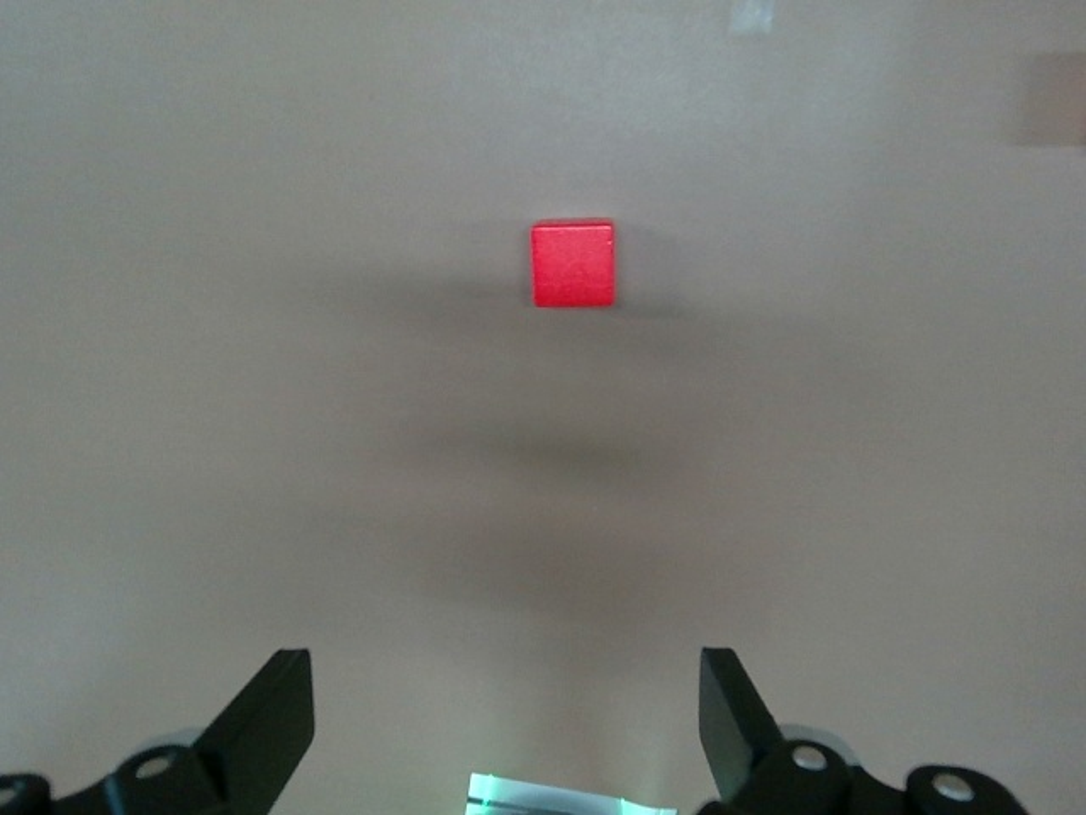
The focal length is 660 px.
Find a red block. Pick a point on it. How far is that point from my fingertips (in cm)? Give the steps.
Where the fingertips would meet: at (507, 663), depth ≈ 16.4 cm
Red block: at (570, 250), depth ≈ 39.2 cm
Forward = object depth - fingertip depth = 39.2 - 16.4 = 22.8 cm
Right of the fingertips ≈ 2.4 cm
Down from the fingertips ≈ -16.0 cm
Total distance = √(forward² + right² + down²) = √(22.8² + 2.4² + (-16.0)²) = 28.0 cm
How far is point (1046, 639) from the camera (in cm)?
51.9
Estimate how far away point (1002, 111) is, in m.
0.388
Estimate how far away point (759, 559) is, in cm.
51.0
